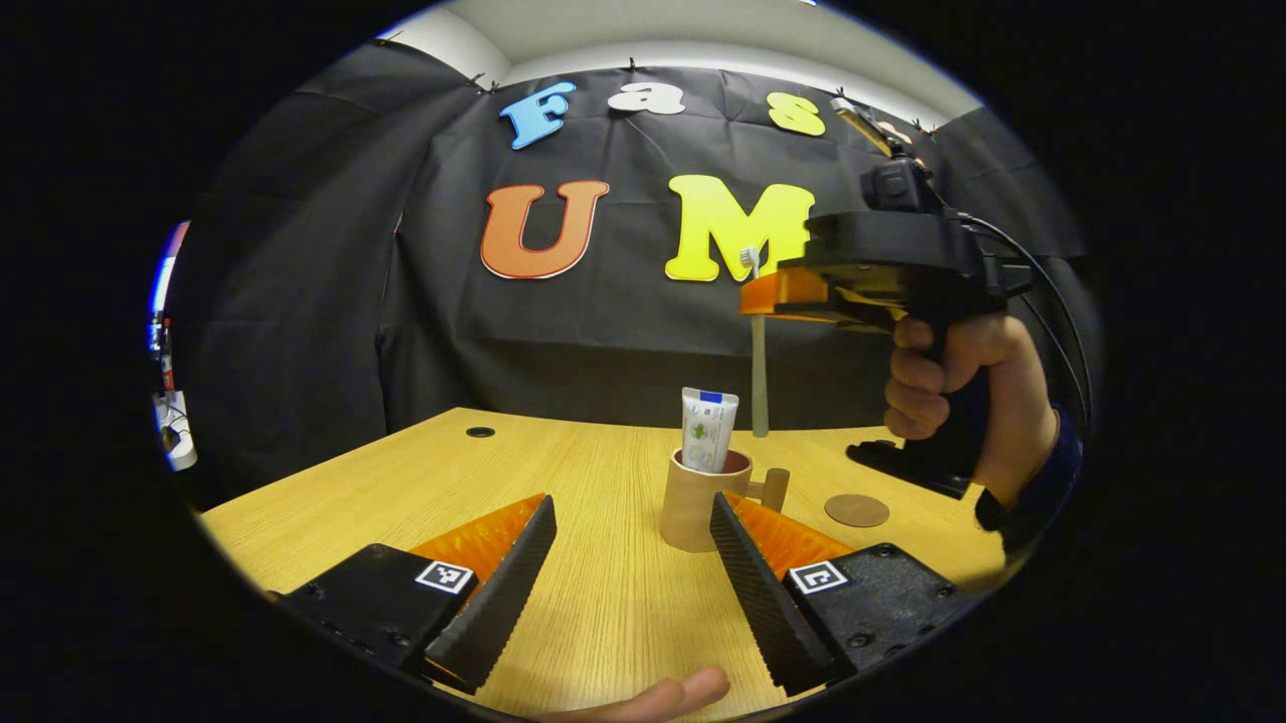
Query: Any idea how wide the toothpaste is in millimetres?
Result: 37mm
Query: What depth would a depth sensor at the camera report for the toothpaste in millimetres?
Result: 230mm
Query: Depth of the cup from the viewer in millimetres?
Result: 230mm
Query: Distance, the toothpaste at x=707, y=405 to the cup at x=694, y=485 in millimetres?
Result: 72mm
